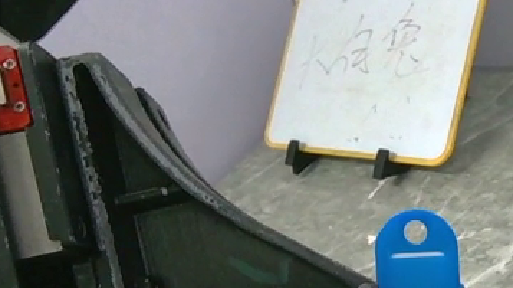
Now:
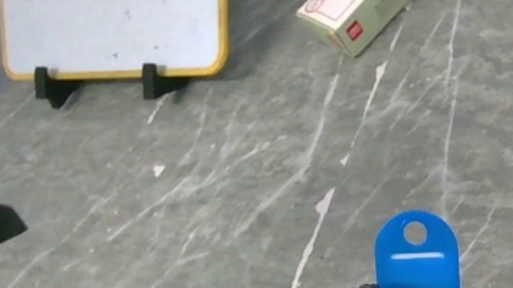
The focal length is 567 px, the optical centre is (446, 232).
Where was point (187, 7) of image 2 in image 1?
[426, 109]
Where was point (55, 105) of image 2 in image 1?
[295, 172]
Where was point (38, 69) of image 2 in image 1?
[292, 141]
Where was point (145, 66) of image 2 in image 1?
[380, 151]
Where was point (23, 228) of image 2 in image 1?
moved
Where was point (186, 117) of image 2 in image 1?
[403, 198]
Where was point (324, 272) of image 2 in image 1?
out of view
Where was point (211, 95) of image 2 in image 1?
[428, 183]
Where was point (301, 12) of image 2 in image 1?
out of view
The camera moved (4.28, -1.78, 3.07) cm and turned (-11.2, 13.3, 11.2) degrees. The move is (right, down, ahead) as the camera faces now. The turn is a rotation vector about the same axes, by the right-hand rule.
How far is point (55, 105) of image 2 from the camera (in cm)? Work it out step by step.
Same point in image 1: (295, 172)
Lens distortion: too large to triangulate
Depth ≈ 55.4 cm
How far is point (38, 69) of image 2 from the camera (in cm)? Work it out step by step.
Same point in image 1: (292, 141)
Lens distortion: too large to triangulate
Depth ≈ 53.7 cm
